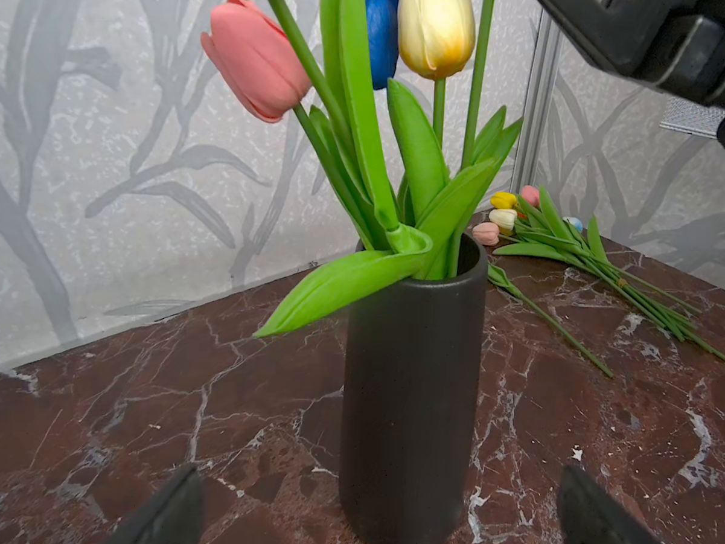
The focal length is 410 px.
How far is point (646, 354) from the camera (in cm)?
47.0
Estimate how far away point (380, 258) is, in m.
0.184
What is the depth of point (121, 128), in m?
0.443
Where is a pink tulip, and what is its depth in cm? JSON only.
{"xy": [247, 48], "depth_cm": 16.7}
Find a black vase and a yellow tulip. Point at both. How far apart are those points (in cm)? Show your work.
Black vase: pixel (416, 327), depth: about 20.4 cm
Yellow tulip: pixel (436, 15), depth: about 17.1 cm
Difference in the image plane: about 12.8 cm
Depth difference = 20.4 - 17.1 = 3.3 cm
Distance = sqrt(difference in the image plane^2 + depth difference^2) = sqrt(12.8^2 + 3.3^2) = 13.2 cm
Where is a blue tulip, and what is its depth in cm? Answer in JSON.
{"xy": [380, 0], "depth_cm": 18.8}
